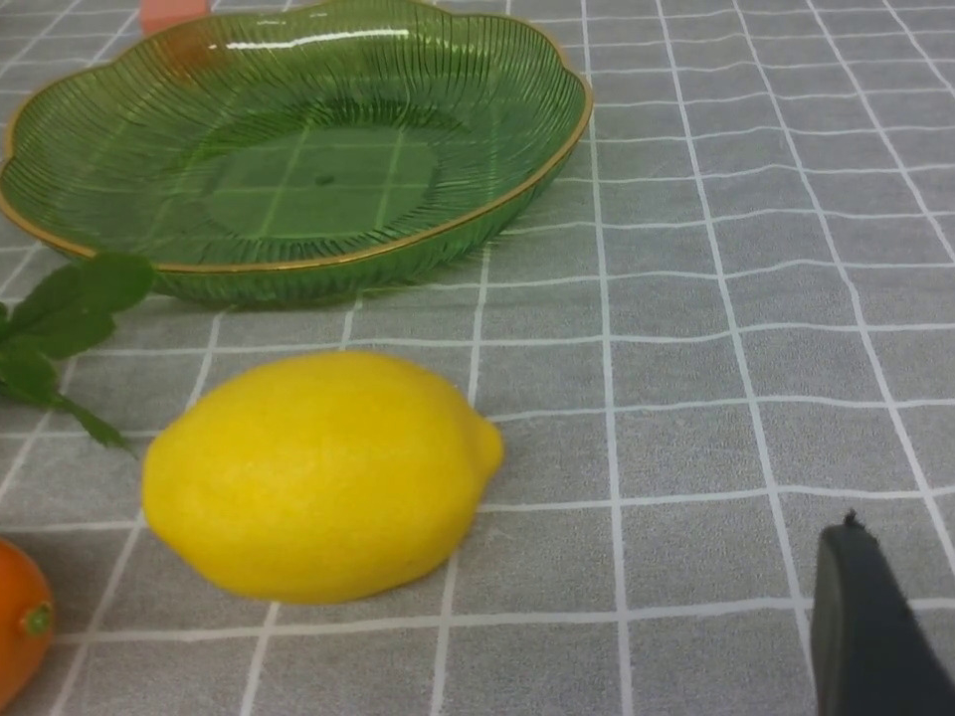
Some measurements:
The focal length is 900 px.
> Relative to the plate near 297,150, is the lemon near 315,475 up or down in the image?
down
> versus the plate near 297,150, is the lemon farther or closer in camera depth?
closer
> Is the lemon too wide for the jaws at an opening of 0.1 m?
no
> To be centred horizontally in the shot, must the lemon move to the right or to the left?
right
